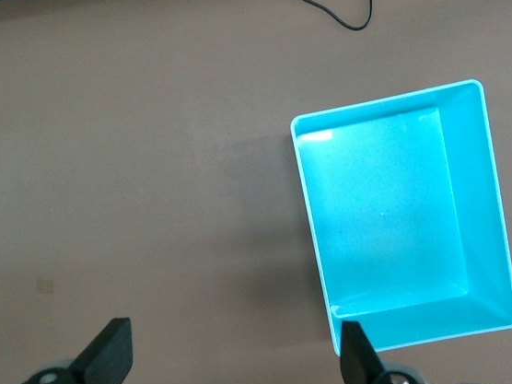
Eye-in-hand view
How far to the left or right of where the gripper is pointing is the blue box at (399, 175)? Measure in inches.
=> Right 8.7 in
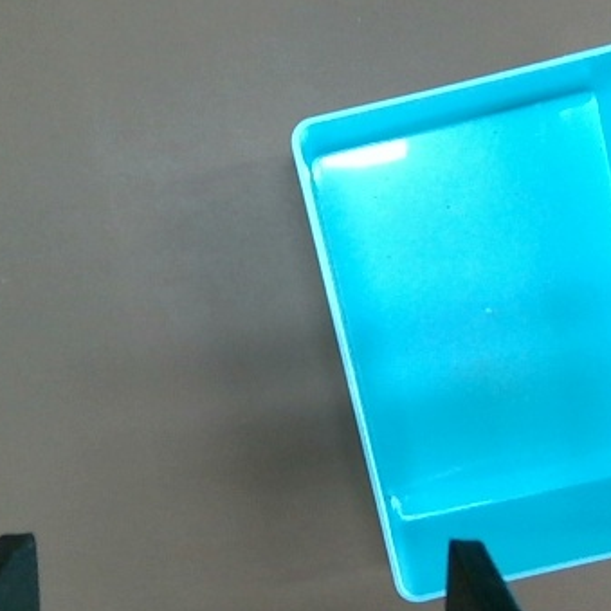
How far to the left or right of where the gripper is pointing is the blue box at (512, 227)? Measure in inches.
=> Right 7.1 in
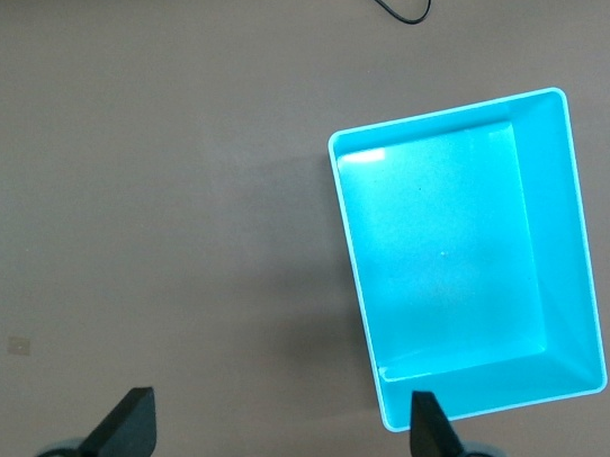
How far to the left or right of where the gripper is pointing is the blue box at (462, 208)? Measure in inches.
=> Right 7.7 in
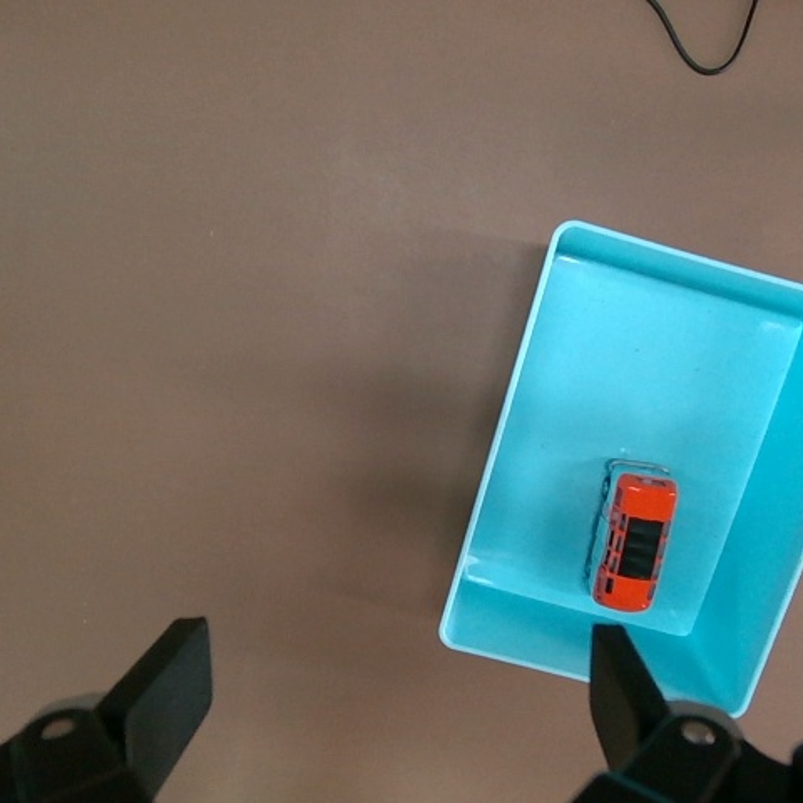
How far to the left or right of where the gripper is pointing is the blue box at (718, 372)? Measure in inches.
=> Right 9.4 in
